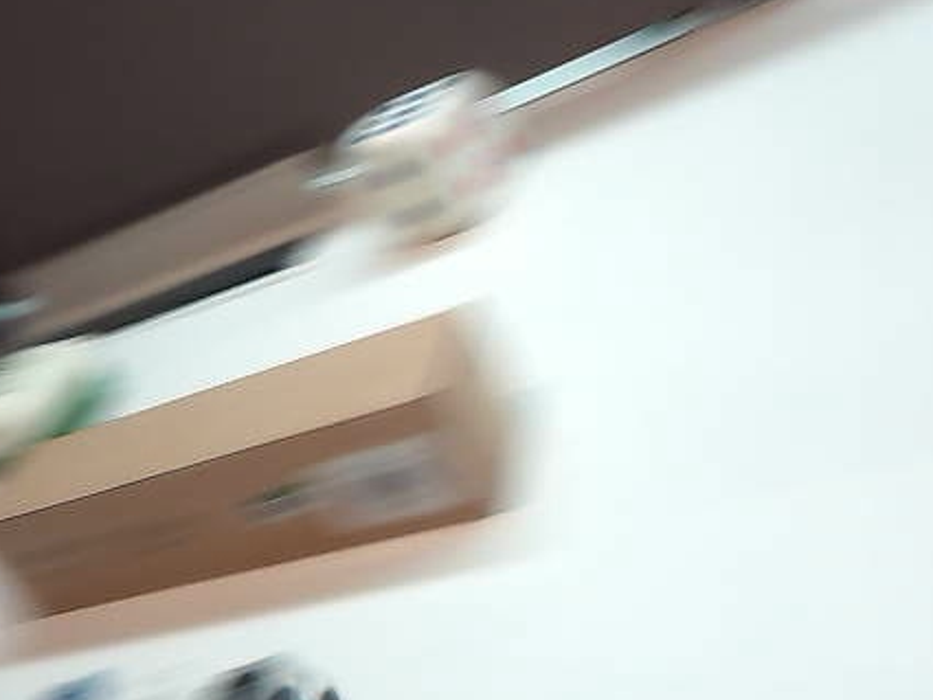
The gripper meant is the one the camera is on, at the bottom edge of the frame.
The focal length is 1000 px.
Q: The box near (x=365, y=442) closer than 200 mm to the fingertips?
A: no
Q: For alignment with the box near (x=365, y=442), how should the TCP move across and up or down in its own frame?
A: 11 mm to the left, 187 mm down
